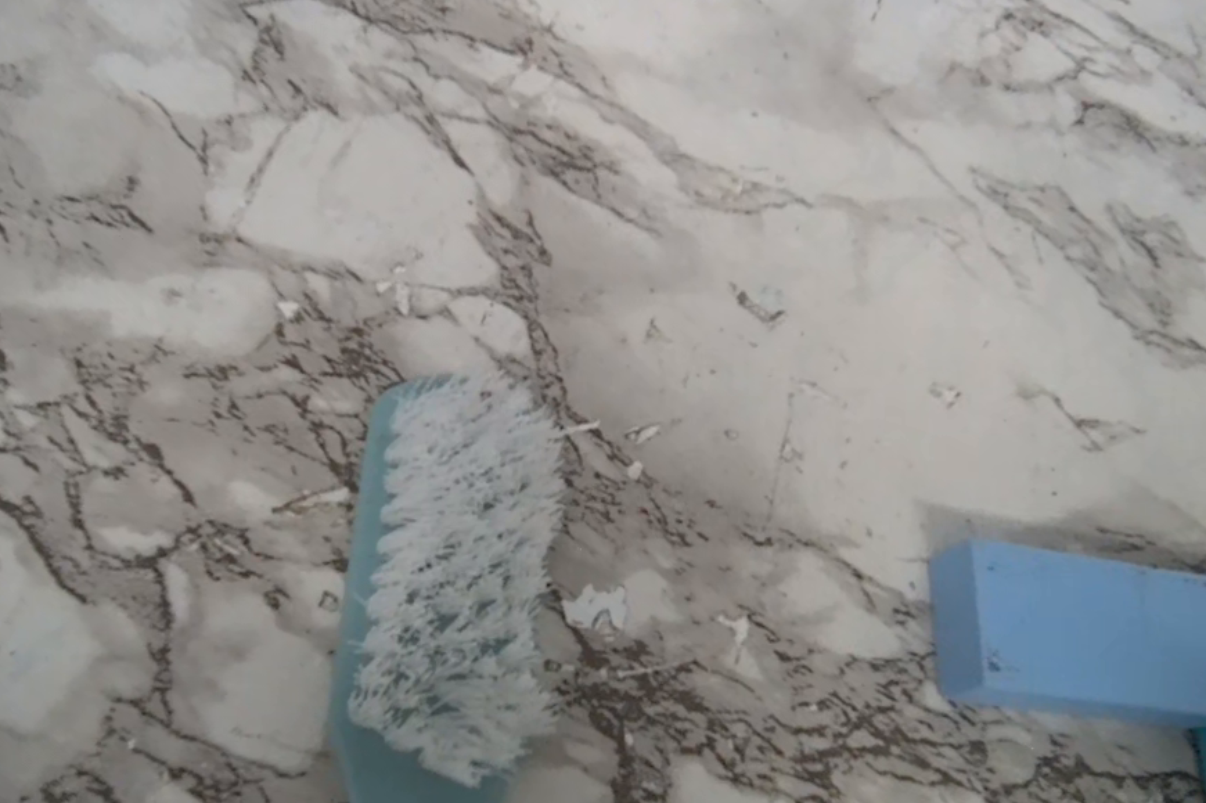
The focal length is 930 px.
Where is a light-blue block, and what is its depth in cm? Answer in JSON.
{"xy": [1062, 632], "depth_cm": 18.8}
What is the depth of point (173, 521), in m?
0.168
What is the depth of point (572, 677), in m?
0.176
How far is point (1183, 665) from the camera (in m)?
0.191
